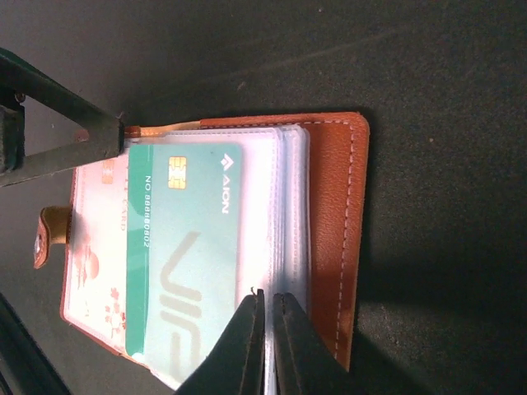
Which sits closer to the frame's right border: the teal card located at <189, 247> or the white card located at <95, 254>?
the teal card
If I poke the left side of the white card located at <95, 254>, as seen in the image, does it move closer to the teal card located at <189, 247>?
yes
